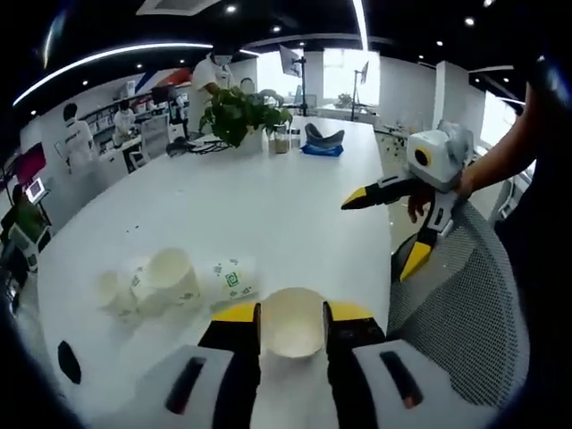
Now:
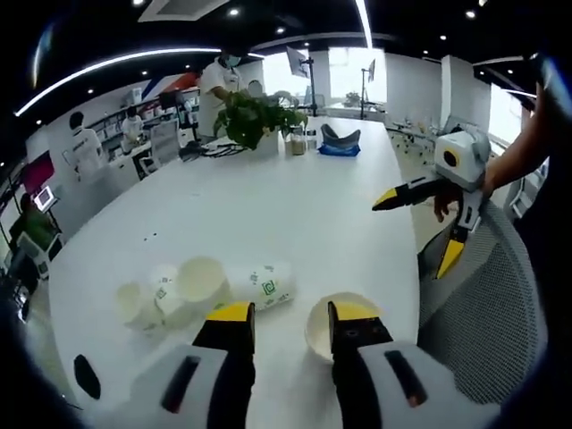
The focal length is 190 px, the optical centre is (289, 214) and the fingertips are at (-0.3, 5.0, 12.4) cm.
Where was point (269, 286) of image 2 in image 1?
[232, 278]
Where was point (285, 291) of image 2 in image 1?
[248, 284]
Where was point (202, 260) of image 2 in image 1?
[172, 250]
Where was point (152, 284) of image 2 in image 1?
[128, 273]
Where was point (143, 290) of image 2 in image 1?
[120, 278]
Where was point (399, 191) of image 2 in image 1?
[368, 190]
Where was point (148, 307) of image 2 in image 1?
[124, 295]
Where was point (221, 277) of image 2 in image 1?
[187, 266]
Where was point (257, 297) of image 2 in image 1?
[221, 288]
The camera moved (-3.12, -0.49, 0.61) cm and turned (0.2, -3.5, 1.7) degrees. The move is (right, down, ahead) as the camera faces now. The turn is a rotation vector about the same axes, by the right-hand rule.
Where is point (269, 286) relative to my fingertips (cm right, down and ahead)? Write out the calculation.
In image 1: (232, 278)
Lens distortion: too large to triangulate
Depth by eye ≈ 22.9 cm
Right of the camera ≈ -2.6 cm
Down from the camera ≈ 9.2 cm
Offset = (right, down, depth) - fingertips = (-2.6, 9.2, 22.9) - (-0.3, 5.0, 12.4) = (-2.3, 4.2, 10.5) cm
Between the fingers? no
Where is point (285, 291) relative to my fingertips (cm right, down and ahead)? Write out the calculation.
In image 1: (248, 284)
Lens distortion: too large to triangulate
Depth by eye ≈ 23.7 cm
Right of the camera ≈ -0.6 cm
Down from the camera ≈ 10.3 cm
Offset = (right, down, depth) - fingertips = (-0.6, 10.3, 23.7) - (-0.3, 5.0, 12.4) = (-0.3, 5.3, 11.3) cm
Between the fingers? no
